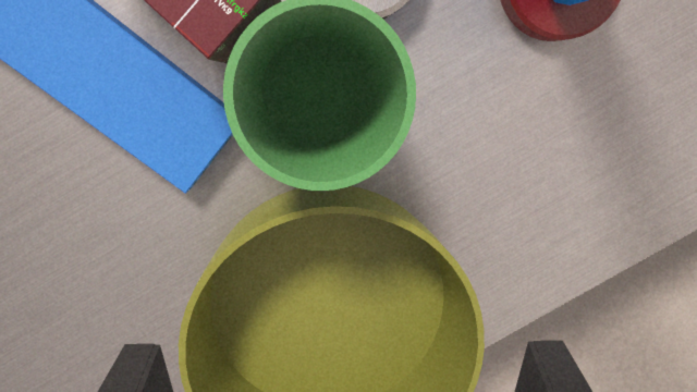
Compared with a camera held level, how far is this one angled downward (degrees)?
Approx. 76°.
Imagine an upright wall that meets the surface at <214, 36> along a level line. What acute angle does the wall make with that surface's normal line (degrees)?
Approx. 0°.
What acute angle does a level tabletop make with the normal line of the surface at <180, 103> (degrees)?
Approx. 90°.
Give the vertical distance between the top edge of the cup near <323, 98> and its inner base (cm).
Approx. 13.3 cm.
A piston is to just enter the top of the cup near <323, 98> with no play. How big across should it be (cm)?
Approx. 8.4 cm.
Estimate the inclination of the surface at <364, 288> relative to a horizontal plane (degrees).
Approx. 0°.
